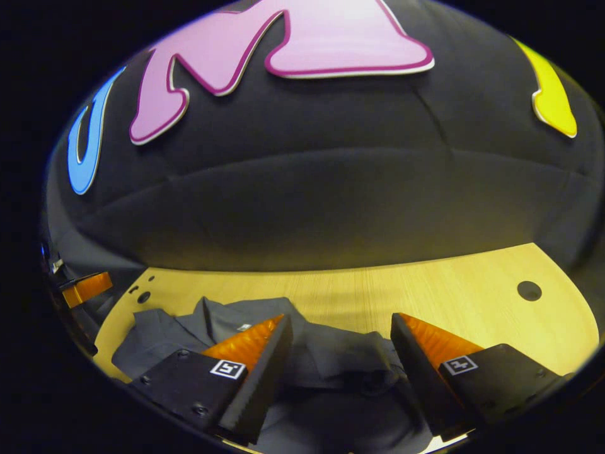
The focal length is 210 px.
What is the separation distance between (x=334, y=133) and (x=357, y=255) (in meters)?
0.213

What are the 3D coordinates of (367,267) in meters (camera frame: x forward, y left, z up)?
(0.343, -0.115, -0.083)

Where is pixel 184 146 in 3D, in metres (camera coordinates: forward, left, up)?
(0.189, 0.142, 0.104)

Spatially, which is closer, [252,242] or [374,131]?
[374,131]

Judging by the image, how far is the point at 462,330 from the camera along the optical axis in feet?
0.543

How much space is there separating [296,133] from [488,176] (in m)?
0.235

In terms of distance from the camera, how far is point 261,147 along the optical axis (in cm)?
18.8

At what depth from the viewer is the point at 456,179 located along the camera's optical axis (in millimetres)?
179

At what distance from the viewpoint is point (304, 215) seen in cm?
25.4

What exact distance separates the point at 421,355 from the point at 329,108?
8.48 inches

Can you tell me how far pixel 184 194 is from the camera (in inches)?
9.58

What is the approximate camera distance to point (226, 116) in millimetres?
163

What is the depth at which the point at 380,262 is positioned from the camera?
1.053 ft

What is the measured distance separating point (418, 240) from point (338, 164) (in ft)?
0.596

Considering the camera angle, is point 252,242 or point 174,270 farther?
point 174,270

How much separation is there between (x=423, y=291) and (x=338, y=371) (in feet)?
0.620

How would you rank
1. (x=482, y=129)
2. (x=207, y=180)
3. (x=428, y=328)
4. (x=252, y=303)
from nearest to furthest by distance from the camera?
(x=428, y=328)
(x=482, y=129)
(x=207, y=180)
(x=252, y=303)

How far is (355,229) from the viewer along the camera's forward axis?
0.863 feet

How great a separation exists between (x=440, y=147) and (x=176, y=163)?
0.994 ft

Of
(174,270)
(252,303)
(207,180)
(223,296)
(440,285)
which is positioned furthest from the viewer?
(174,270)

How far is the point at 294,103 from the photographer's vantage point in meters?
0.151

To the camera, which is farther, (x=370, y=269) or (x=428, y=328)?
(x=370, y=269)

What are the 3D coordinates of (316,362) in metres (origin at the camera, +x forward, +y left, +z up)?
(0.187, -0.008, -0.180)
